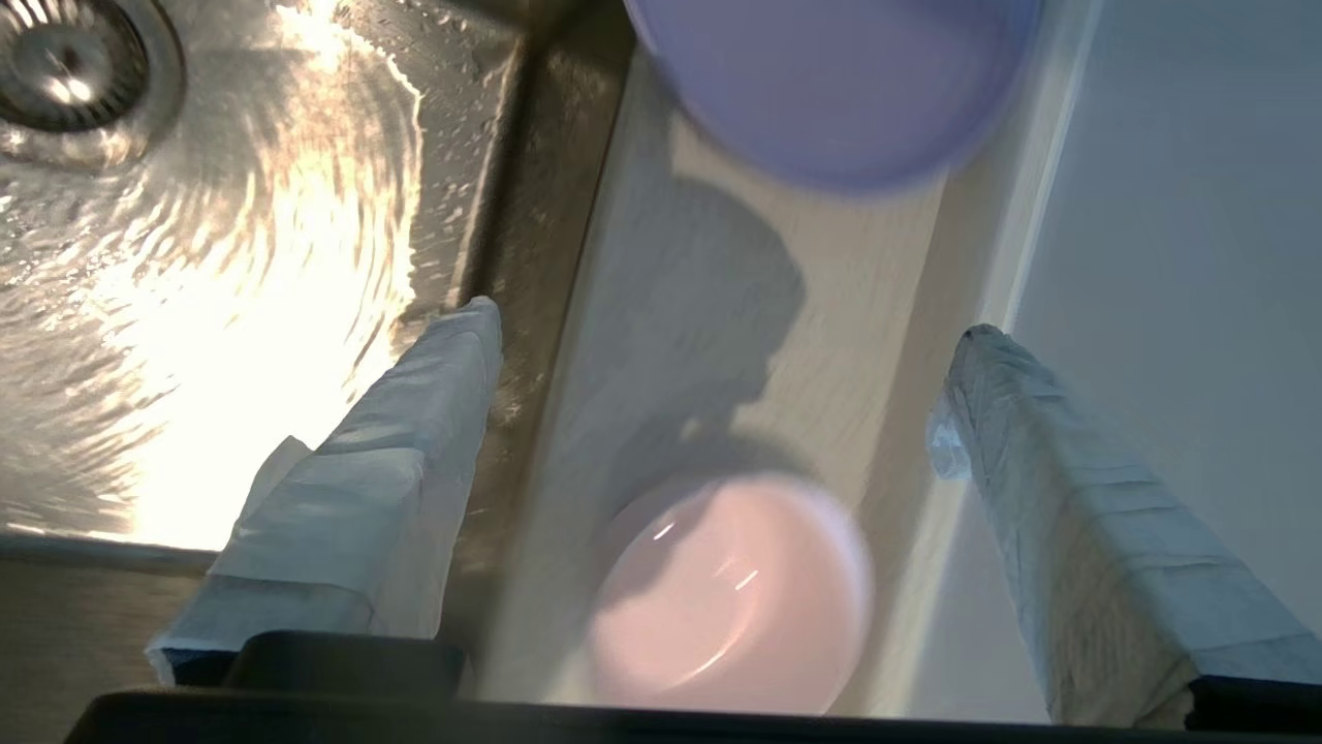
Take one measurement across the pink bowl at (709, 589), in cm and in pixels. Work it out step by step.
True size ≈ 12.3 cm
Opposite edges: (601, 584), (870, 598)
Size in the image = √((870 - 601)² + (598 - 584)²) = 269 px
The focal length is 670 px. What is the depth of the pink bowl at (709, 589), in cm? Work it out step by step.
Distance = focal length × true size / size in the image = 670 × 12.3 / 269 = 30.6 cm
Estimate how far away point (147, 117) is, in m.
0.39
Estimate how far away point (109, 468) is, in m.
0.41
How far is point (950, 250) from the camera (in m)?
0.32
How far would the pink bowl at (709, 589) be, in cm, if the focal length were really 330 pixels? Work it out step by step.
Distance = focal length × true size / size in the image = 330 × 12.3 / 269 = 15.1 cm
